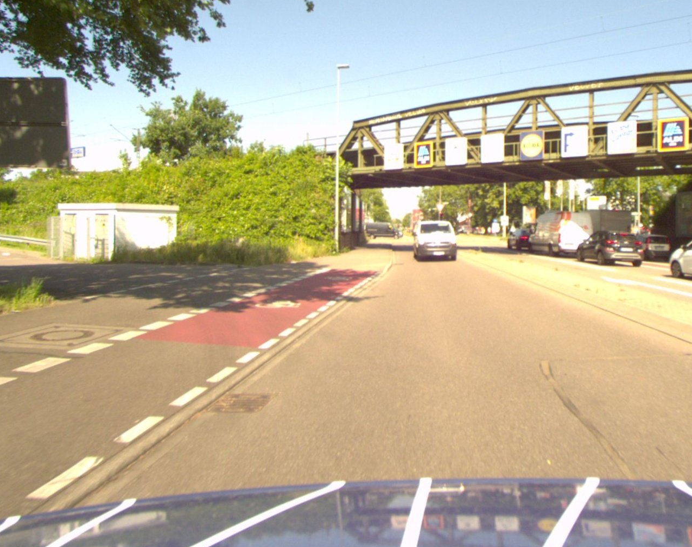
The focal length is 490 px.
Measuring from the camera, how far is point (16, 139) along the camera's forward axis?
8.46 metres

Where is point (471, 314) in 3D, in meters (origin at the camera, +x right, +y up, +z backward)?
(2.49, -0.79, -9.33)

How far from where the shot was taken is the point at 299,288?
13688 mm

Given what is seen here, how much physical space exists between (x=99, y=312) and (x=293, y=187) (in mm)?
20848

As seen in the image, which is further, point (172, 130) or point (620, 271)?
point (172, 130)

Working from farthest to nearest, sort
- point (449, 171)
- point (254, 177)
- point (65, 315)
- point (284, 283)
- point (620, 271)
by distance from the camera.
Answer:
1. point (254, 177)
2. point (449, 171)
3. point (620, 271)
4. point (284, 283)
5. point (65, 315)

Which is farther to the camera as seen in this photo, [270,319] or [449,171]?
[449,171]

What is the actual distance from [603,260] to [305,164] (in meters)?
19.3

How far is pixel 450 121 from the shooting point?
27.2m

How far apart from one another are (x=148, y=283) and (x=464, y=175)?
2108cm

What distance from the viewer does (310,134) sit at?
34.6 metres

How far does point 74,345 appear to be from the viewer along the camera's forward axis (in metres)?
7.42

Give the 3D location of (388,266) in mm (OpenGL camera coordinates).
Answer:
(1948, 318, -20619)

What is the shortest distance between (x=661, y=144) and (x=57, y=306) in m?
22.7

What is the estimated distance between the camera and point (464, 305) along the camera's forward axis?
35.1ft

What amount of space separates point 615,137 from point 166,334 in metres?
21.4

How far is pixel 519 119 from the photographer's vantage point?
80.3 ft

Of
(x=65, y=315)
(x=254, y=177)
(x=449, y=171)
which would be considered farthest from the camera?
(x=254, y=177)

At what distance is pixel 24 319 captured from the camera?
29.7 ft

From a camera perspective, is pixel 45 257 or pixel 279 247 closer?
pixel 279 247

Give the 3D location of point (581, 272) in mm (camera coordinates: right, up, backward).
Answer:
(8730, -15, -17054)

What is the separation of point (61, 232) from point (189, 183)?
364 inches

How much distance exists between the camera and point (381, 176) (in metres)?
33.1
